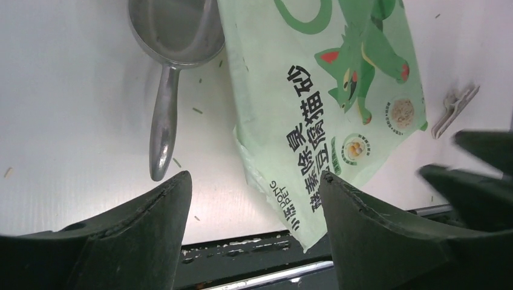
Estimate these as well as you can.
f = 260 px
Straight-line range from the fingertips to the bag located at (323, 60): 0.155 metres.
The grey metal scoop located at (176, 29) sits 0.171 metres from the gripper's fingertips.
